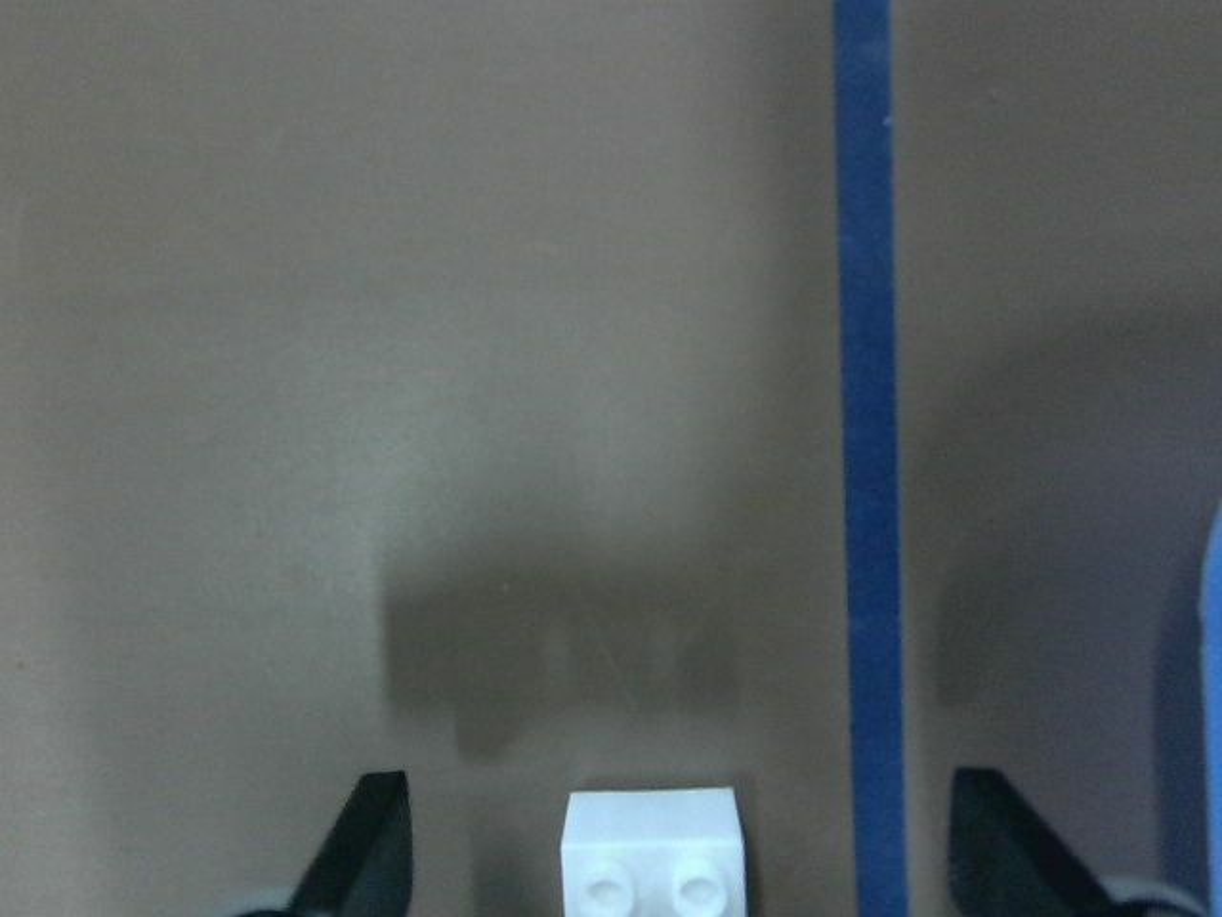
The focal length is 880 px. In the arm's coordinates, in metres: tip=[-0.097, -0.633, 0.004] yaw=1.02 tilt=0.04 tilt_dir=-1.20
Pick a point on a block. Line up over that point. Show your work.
Block: pixel (652, 849)
Going straight down, the gripper lands at: (682, 760)
Error right in the picture: about -0.006 m
Error up in the picture: about -0.009 m
Picture right, in the arm's axes = (cos(yaw), sin(yaw)) = (cos(1.02), sin(1.02)) = (0.523, 0.852)
Picture up, in the arm's axes = (-sin(yaw), cos(yaw)) = (-0.852, 0.523)
Move = error right * picture right + error up * picture up = -0.006 * (0.523, 0.852) + (-0.009) * (-0.852, 0.523) = (0.005, -0.010) m
Target = tip + move = (-0.097, -0.633) + (0.005, -0.010) = (-0.092, -0.643) m
Length of the move = sqrt(0.005^2 + (-0.010)^2) = 0.011 m
Already lined up (within 0.02 m)? 0.011 < 0.02, so yes
